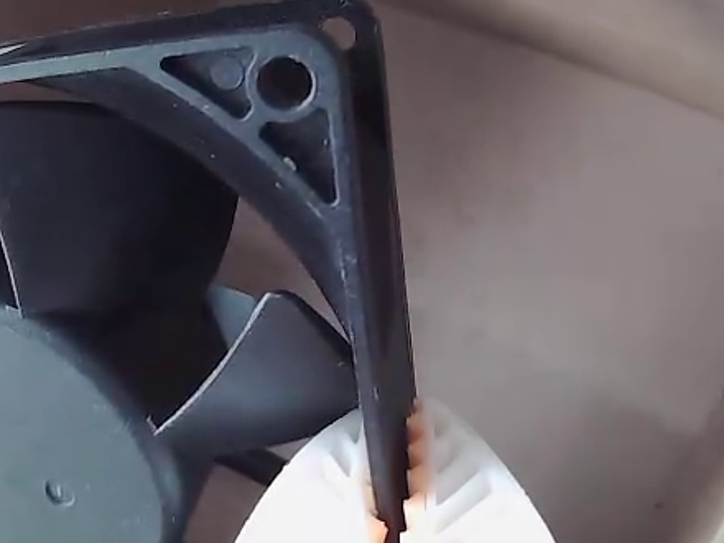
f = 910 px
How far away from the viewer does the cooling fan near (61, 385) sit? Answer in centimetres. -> 12.4 centimeters.
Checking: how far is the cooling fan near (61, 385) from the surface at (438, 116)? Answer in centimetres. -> 12.7 centimeters.
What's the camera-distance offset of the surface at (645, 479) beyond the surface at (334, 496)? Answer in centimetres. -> 8.3 centimeters.
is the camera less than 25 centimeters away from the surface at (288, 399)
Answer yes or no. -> Yes.
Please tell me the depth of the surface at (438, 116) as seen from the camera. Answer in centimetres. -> 22.0 centimeters.
